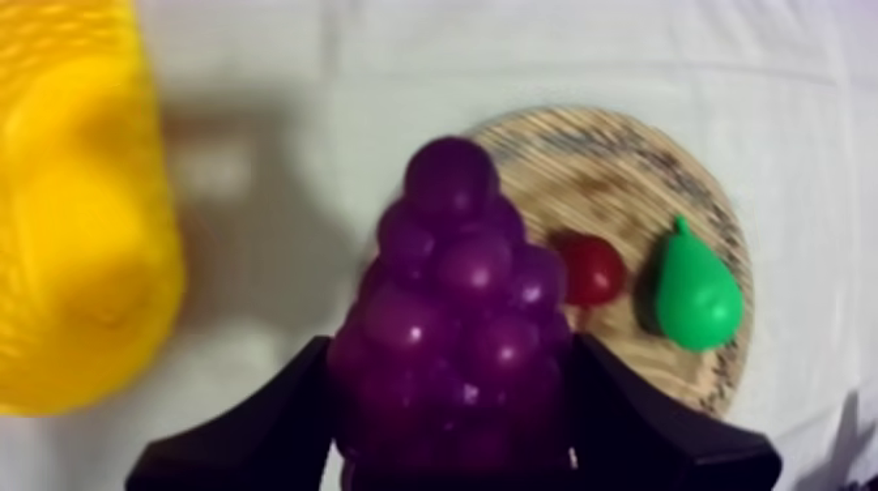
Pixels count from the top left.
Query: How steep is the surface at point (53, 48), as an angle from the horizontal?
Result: 81 degrees
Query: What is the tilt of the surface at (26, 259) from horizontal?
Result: 27 degrees
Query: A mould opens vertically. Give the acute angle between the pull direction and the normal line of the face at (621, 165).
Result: 9 degrees
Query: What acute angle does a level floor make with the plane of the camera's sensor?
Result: 10 degrees
